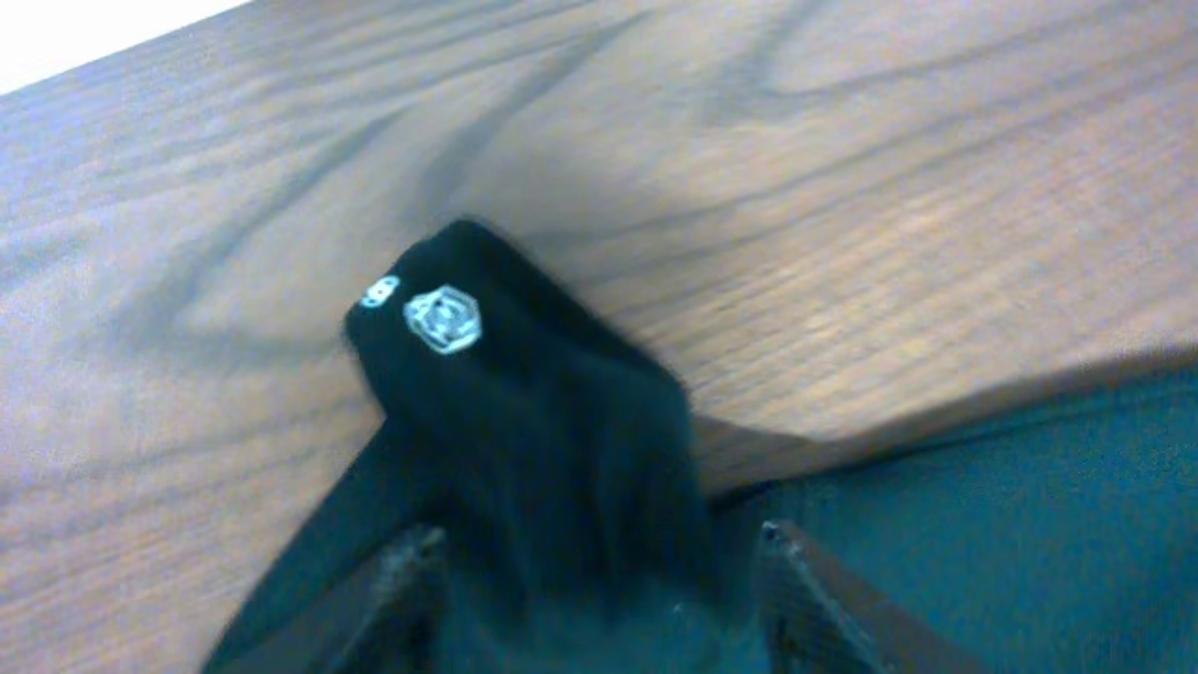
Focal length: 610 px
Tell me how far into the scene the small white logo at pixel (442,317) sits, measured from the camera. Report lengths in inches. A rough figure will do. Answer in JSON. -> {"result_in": 7}
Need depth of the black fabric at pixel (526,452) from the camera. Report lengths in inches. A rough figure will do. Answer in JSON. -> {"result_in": 6}
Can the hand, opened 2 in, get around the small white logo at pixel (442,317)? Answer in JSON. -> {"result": true}
